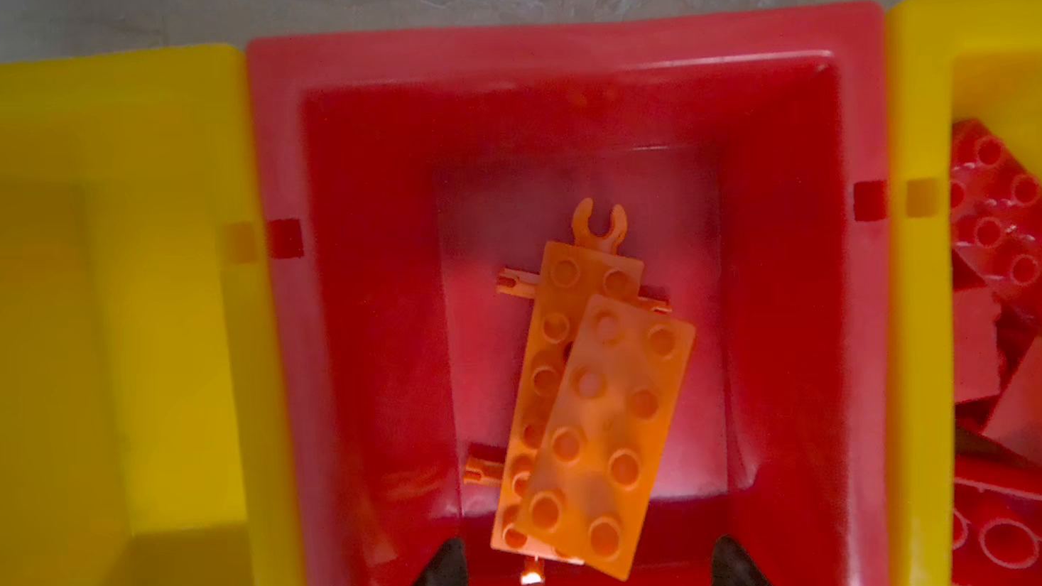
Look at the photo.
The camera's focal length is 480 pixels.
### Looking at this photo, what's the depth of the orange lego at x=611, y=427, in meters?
The camera is 0.137 meters from the orange lego at x=611, y=427.

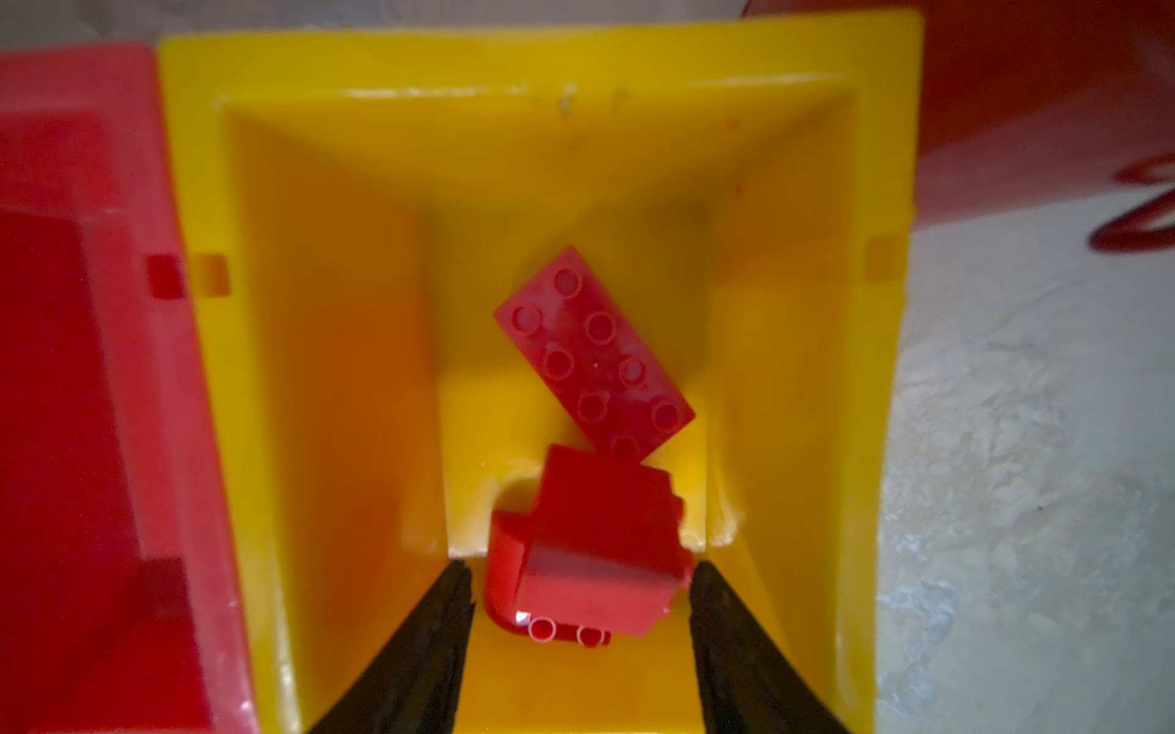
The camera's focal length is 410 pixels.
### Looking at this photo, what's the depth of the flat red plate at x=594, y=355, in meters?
The camera is 0.127 meters from the flat red plate at x=594, y=355.

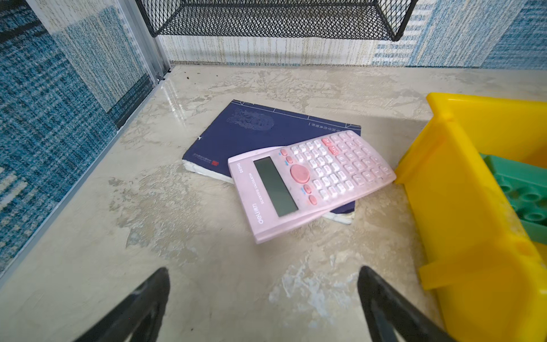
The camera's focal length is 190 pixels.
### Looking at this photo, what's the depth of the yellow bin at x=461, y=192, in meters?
The camera is 0.125 meters from the yellow bin at x=461, y=192.

